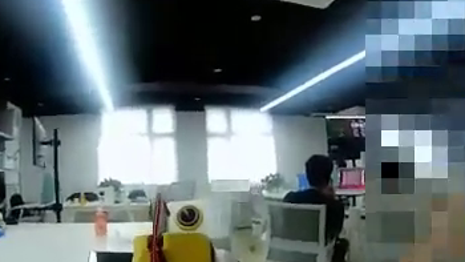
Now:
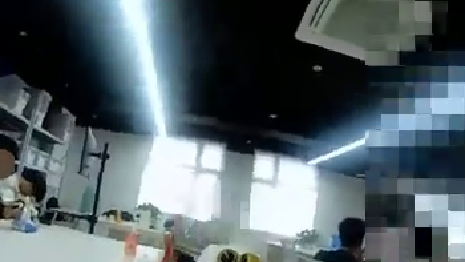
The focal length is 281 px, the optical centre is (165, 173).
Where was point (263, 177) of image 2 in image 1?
[217, 131]
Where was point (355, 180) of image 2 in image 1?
[312, 119]
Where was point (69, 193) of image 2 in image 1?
[29, 187]
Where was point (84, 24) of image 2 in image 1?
[13, 14]
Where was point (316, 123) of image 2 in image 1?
[263, 70]
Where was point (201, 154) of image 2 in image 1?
[151, 120]
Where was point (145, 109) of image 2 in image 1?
[89, 87]
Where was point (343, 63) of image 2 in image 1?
[283, 9]
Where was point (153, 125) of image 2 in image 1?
[99, 101]
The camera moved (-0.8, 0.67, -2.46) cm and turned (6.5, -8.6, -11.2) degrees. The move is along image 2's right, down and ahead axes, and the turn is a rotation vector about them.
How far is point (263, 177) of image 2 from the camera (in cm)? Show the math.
Same point in image 1: (217, 131)
Lens distortion: too large to triangulate
Depth by eye ≈ 534.6 cm
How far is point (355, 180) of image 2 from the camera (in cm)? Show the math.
Same point in image 1: (312, 119)
Lens distortion: too large to triangulate
Depth by eye ≈ 514.5 cm
